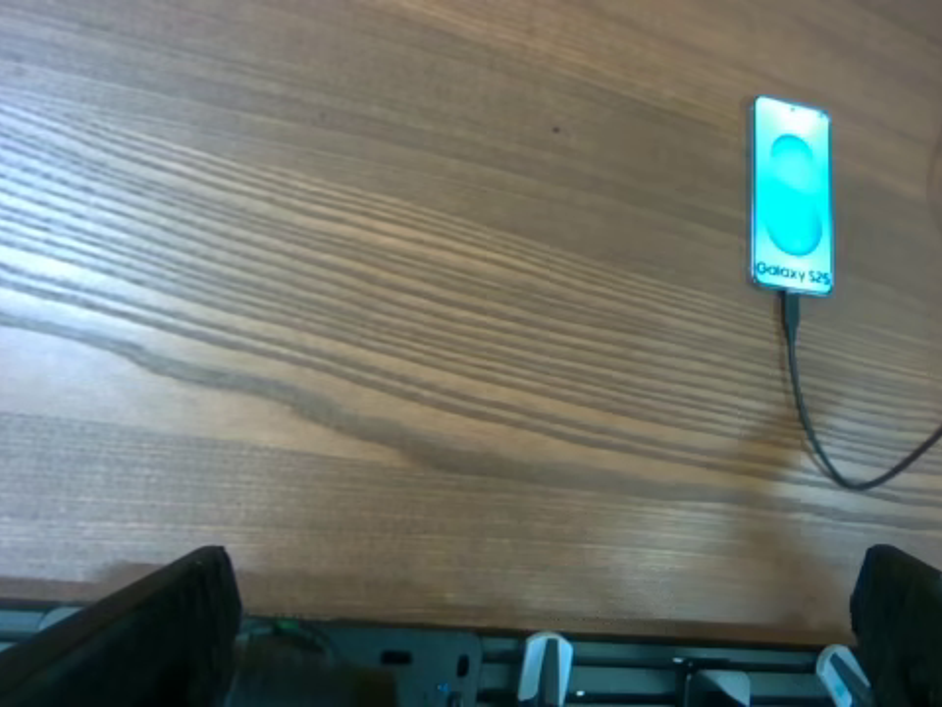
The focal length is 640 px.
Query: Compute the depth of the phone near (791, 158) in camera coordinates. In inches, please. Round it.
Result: It's about 18 in away.
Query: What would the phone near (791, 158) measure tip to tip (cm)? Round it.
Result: Maybe 14 cm.
